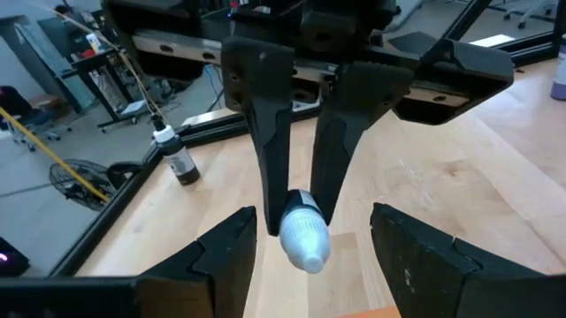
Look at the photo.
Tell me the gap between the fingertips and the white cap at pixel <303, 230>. 0.014 m.
